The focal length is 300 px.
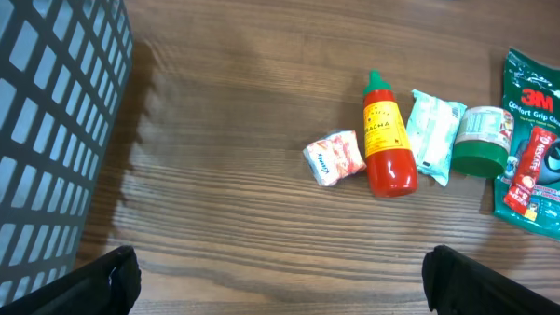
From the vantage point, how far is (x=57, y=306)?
6.4cm

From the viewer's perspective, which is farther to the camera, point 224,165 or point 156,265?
point 224,165

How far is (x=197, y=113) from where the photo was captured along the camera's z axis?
39.8 centimetres

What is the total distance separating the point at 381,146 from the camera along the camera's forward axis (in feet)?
1.232

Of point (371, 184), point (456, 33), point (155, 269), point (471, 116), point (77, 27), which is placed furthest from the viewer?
point (456, 33)

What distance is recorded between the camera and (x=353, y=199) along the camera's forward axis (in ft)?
1.325

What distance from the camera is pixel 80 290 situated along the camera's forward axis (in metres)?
0.070

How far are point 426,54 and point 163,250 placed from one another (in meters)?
0.482

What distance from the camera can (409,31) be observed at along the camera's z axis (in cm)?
49.1

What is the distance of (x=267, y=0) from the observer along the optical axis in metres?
0.461

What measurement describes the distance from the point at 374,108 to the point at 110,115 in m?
0.325

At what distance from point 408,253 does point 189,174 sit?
0.303 m

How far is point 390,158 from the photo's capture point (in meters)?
0.367

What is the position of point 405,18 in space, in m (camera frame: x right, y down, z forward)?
(0.210, -0.233, 0.496)

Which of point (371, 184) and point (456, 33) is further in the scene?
point (456, 33)

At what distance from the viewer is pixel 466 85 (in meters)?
0.483

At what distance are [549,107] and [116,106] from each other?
65.1 centimetres

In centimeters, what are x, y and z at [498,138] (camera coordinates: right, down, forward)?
(28.6, -2.5, 38.7)

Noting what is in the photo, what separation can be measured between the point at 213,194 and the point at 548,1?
2.350ft

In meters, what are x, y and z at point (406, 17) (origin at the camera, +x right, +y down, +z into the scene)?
(0.212, -0.235, 0.497)

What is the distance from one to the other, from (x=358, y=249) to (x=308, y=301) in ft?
0.294

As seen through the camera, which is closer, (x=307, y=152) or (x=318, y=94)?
(x=307, y=152)

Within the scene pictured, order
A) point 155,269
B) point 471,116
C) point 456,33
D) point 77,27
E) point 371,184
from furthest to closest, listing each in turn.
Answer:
point 456,33, point 471,116, point 371,184, point 155,269, point 77,27
